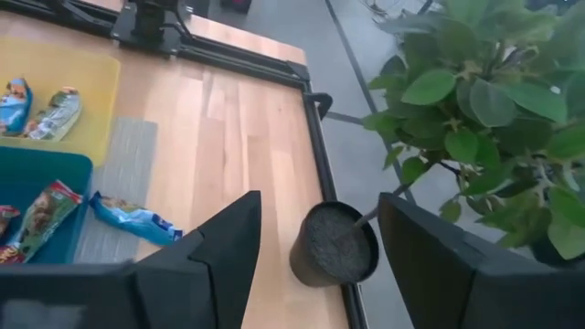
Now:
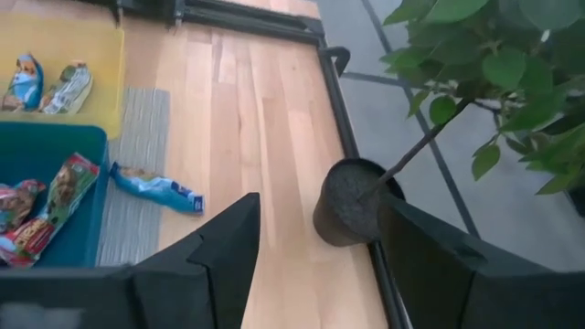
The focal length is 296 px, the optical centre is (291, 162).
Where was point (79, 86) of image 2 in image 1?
[68, 112]
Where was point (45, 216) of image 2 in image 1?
[16, 244]
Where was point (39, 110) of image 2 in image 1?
[24, 134]
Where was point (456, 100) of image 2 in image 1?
[424, 160]
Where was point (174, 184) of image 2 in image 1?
[155, 216]
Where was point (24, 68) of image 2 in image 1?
[13, 92]
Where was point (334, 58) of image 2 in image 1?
[317, 103]
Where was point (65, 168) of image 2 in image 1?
[44, 195]
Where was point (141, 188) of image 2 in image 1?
[121, 219]
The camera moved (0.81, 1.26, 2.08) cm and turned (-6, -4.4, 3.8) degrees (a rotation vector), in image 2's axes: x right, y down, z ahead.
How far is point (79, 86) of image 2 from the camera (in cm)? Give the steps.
In image 1: (68, 112)
Lens distortion: small
With the camera's turn undone = (68, 112) rotated by (6, 4.4, -3.8) degrees = (94, 97)
Parallax in x = 94 − 79 = 15 px
Pixels from centre = 94 − 291 = -197 px
Depth = (focal length × move right − pixels from centre × move ahead) / parallax = (296 × 0.81 − (-197) × 2.08) / 15 = (239.76 − (-409.76)) / 15 = 649.52 / 15 = 43.3 cm
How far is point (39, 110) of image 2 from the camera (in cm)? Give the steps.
In image 1: (24, 134)
Lens distortion: small
With the camera's turn undone = (24, 134) rotated by (6, 4.4, -3.8) degrees = (58, 121)
Parallax in x = 58 − 39 = 19 px
Pixels from centre = 58 − 291 = -233 px
Depth = (focal length × move right − pixels from centre × move ahead) / parallax = (296 × 0.81 − (-233) × 2.08) / 19 = (239.76 − (-484.64)) / 19 = 724.4 / 19 = 38.1 cm
